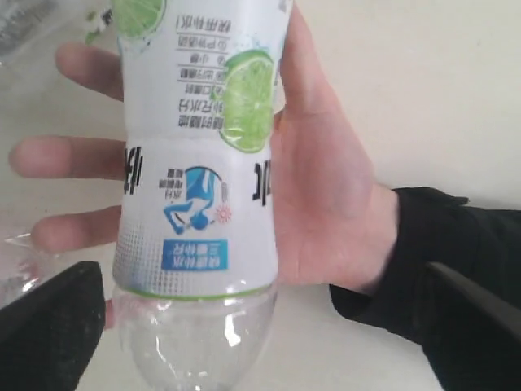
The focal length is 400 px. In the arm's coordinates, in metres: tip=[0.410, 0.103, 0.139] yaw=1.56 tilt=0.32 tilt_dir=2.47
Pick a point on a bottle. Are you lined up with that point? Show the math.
Bottle: pixel (196, 268)
Going straight down, the gripper lands at: (257, 286)
Error right in the picture: about -0.019 m
Error up in the picture: about 0.008 m
Picture right, in the arm's axes = (cos(yaw), sin(yaw)) = (cos(1.56), sin(1.56)) = (0.011, 1.000)
Picture up, in the arm's axes = (-sin(yaw), cos(yaw)) = (-1.000, 0.011)
Move = error right * picture right + error up * picture up = -0.019 * (0.011, 1.000) + 0.008 * (-1.000, 0.011) = (-0.008, -0.019) m
Goal = tip + move = (0.410, 0.103) + (-0.008, -0.019) = (0.402, 0.084) m
Length of the move = sqrt((-0.008)^2 + (-0.019)^2) = 0.021 m
Lined up (within 0.02 m)? 0.021 >= 0.02, so no
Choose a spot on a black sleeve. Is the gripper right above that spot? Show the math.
Black sleeve: pixel (448, 236)
Going straight down, the gripper lands at: (257, 286)
Error right in the picture: about 0.116 m
Error up in the picture: about -0.004 m
Picture right, in the arm's axes = (cos(yaw), sin(yaw)) = (cos(1.56), sin(1.56)) = (0.011, 1.000)
Picture up, in the arm's axes = (-sin(yaw), cos(yaw)) = (-1.000, 0.011)
Move = error right * picture right + error up * picture up = 0.116 * (0.011, 1.000) + (-0.004) * (-1.000, 0.011) = (0.005, 0.116) m
Goal = tip + move = (0.410, 0.103) + (0.005, 0.116) = (0.415, 0.219) m
Length of the move = sqrt(0.005^2 + 0.116^2) = 0.116 m
Lined up (within 0.02 m)? 0.116 >= 0.02, so no
